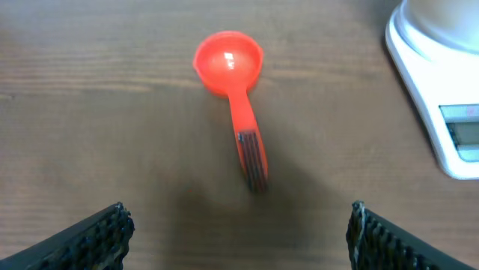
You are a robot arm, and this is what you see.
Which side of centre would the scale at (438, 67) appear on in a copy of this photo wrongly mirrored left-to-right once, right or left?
Left.
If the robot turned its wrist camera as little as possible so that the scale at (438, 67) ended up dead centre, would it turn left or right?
Right.
